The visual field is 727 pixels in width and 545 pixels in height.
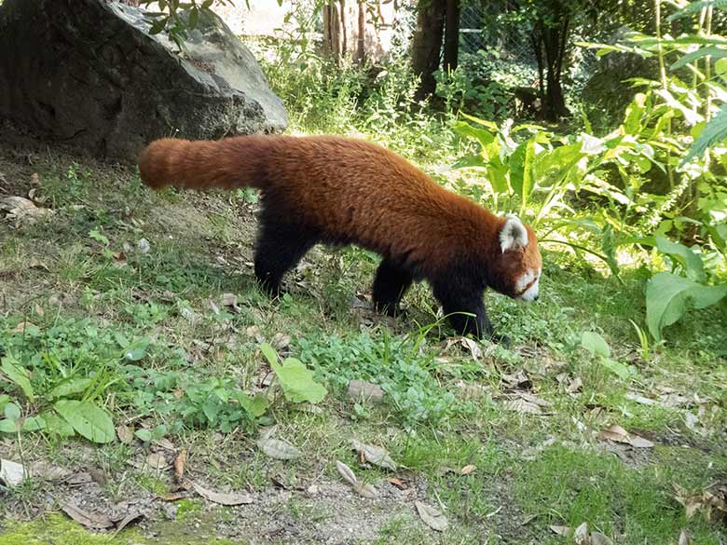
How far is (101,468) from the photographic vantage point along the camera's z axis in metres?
2.60

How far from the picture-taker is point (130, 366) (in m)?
3.16

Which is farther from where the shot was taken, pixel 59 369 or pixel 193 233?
pixel 193 233

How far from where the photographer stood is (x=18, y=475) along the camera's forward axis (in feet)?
8.08

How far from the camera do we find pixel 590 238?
6.64 m

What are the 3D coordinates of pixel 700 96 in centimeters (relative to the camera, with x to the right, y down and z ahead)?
(278, -145, 664)

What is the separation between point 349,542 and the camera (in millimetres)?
2490

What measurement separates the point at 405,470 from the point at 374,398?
45 cm

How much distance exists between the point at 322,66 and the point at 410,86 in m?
1.22

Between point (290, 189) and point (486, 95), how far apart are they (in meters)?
5.09

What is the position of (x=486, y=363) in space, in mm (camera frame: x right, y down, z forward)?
(644, 477, 4207)

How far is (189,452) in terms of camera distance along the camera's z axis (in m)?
2.77

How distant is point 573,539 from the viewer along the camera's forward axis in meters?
2.66

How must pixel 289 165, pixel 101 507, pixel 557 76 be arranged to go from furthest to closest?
pixel 557 76
pixel 289 165
pixel 101 507

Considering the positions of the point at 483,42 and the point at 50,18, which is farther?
the point at 483,42

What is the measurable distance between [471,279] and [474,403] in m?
1.37

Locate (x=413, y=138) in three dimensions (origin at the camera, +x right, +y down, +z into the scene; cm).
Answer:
(48, -129, 778)

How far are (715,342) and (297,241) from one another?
262cm

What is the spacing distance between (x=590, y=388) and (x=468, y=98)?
606 cm

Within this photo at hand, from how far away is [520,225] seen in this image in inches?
191

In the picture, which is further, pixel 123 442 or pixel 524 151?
pixel 524 151

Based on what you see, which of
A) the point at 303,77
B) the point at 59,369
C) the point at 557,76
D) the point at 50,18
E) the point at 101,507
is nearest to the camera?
the point at 101,507

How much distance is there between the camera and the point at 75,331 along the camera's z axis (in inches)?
130
